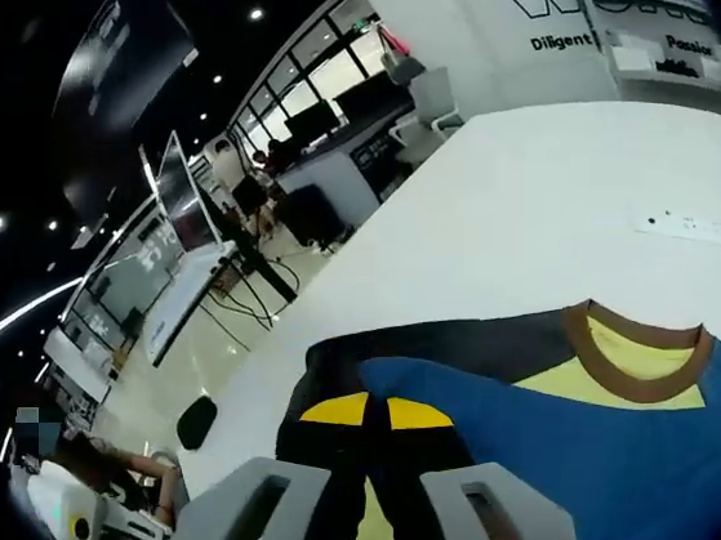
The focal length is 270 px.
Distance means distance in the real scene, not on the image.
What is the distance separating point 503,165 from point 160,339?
2.209 ft

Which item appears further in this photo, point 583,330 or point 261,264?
point 261,264

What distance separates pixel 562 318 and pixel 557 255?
8.3 centimetres

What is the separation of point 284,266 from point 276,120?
334.8 cm

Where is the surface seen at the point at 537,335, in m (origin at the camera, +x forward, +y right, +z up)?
(0.184, 0.143, -0.054)

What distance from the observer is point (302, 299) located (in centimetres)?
43.6

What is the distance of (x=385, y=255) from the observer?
1.323 feet

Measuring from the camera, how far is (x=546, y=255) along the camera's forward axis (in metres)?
0.237

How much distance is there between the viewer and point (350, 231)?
7.940 ft

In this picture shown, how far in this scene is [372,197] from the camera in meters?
2.023

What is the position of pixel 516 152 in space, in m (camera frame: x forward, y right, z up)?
(0.432, 0.301, 0.230)

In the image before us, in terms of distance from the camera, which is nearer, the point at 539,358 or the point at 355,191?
the point at 539,358

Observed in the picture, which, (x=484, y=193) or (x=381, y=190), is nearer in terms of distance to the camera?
(x=484, y=193)

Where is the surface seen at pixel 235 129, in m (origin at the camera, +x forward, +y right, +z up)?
(5.224, -2.921, 3.241)

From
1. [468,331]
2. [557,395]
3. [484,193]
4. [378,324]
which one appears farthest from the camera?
[484,193]

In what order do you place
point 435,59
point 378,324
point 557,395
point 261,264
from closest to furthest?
1. point 557,395
2. point 378,324
3. point 261,264
4. point 435,59

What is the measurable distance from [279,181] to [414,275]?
256.7 centimetres

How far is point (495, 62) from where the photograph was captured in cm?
144.7

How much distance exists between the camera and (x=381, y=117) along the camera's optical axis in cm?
201.3

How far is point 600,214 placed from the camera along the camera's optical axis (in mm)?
222

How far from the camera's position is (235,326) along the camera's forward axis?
258.9 centimetres

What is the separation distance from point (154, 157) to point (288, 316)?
5823 millimetres

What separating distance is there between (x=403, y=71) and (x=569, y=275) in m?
2.319
